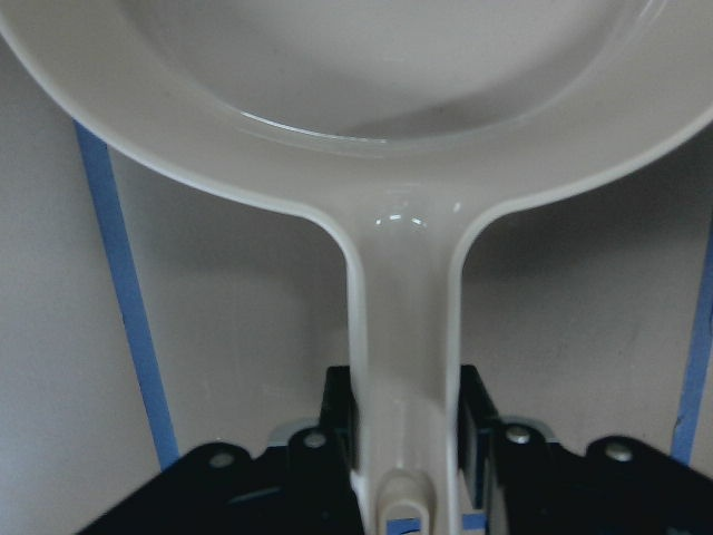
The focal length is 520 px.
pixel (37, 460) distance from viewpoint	0.24 metres
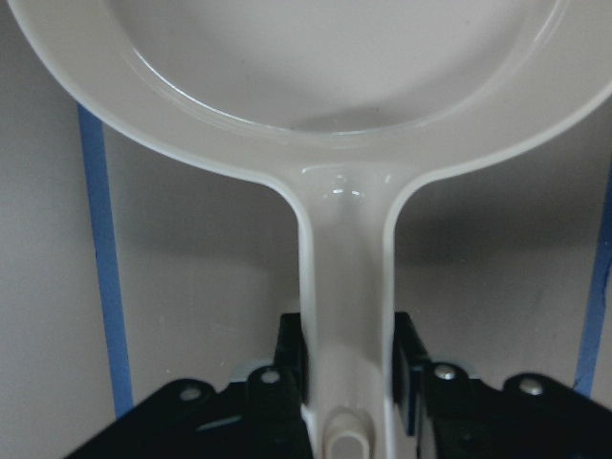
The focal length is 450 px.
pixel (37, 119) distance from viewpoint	0.20 metres
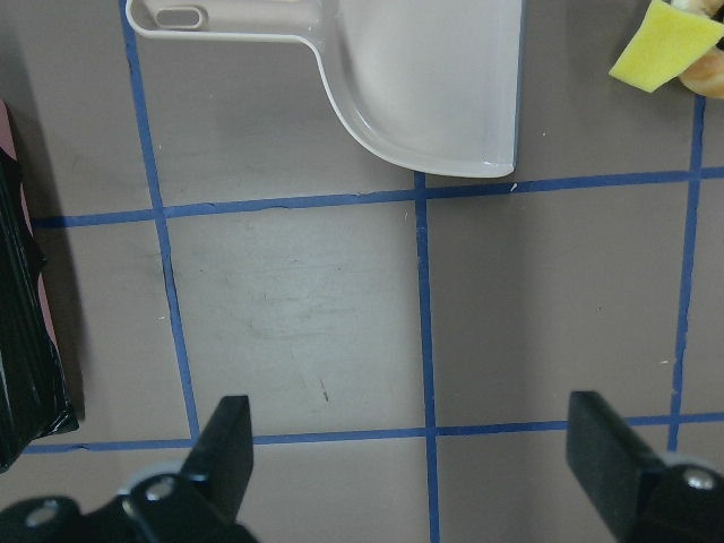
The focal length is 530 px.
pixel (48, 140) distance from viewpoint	0.47 metres
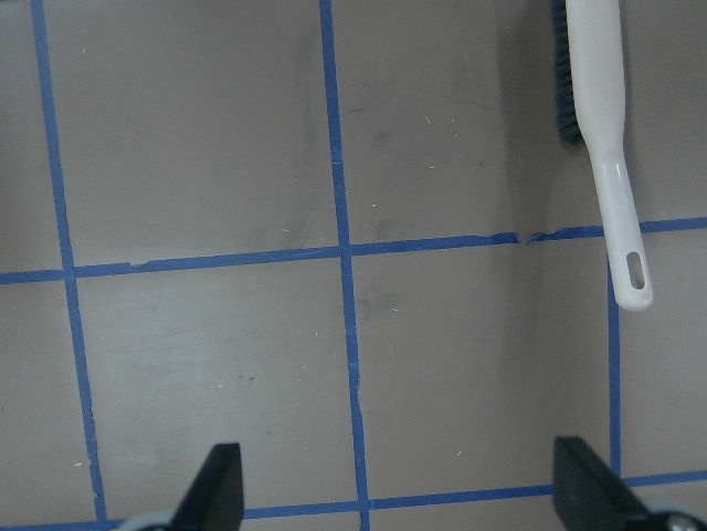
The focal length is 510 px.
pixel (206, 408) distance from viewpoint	0.47 metres
